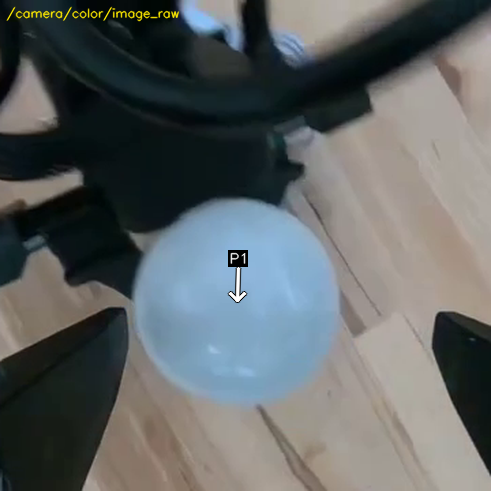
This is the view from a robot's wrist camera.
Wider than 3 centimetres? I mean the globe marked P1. yes
